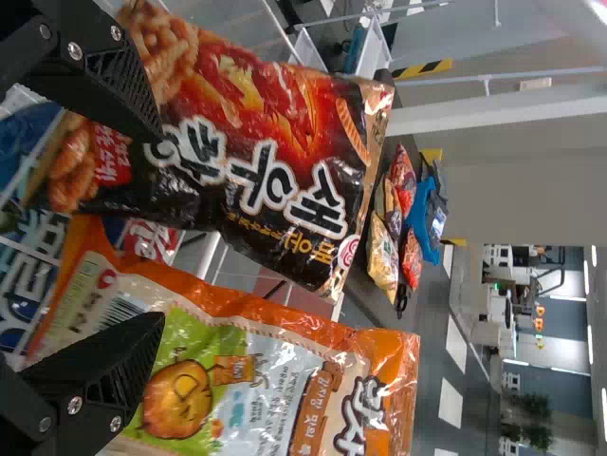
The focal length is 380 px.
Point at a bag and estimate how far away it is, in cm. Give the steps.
Location: (266, 159)
Endpoints: (189, 228), (246, 50)
Apparent size = sqrt((246 - 189)^2 + (228 - 50)^2) = 187 px
Physical size: about 12.0 cm
Distance = focal length * physical size / apparent size = 380 * 12.0 / 187 = 24.4 cm
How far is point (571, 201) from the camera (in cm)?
164.7
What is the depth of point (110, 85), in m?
0.115
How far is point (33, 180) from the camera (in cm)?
22.1
